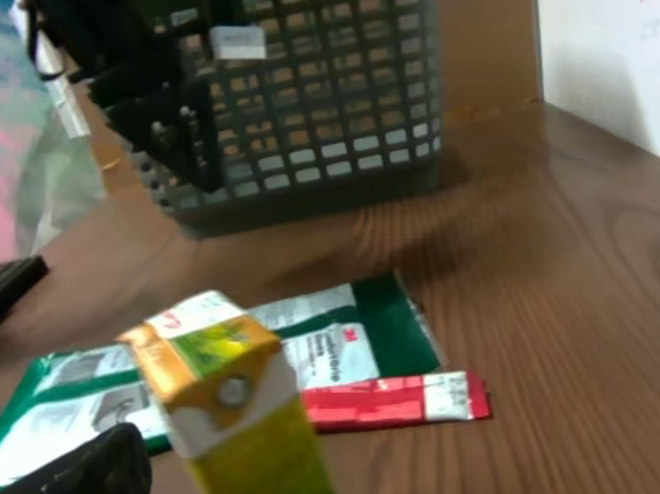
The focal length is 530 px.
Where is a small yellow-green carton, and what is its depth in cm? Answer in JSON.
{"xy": [216, 372], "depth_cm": 14.8}
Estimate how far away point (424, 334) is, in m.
0.369
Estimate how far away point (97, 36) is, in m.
0.344
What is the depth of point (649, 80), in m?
0.593
